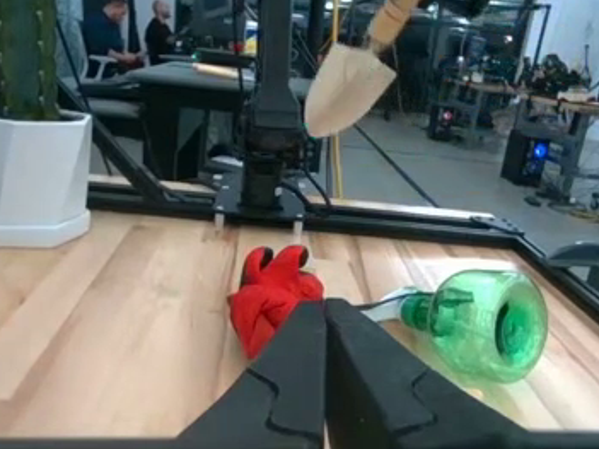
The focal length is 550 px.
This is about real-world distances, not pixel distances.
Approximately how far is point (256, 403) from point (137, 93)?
52.67 inches

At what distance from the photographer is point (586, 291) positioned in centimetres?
63.9

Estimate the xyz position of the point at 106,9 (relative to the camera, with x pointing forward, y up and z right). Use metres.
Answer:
(5.385, 2.136, -1.918)

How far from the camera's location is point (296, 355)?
0.255 feet

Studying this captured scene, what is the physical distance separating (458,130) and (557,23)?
149.7cm

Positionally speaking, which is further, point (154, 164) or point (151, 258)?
point (154, 164)

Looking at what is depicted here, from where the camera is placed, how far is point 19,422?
0.34 meters

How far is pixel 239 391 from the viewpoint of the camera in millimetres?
66

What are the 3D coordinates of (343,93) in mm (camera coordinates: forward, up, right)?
(354, 84, 28)

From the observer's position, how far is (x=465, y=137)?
6.66 metres

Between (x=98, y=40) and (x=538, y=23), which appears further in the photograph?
(x=538, y=23)

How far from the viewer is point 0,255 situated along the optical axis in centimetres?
56.9

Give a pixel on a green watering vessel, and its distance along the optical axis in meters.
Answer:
[488, 323], 0.425 meters

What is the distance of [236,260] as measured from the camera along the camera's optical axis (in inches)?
25.18

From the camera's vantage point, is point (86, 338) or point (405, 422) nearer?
point (405, 422)

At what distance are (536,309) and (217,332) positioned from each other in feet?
0.86

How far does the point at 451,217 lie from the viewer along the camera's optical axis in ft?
2.81

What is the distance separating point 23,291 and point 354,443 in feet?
1.64
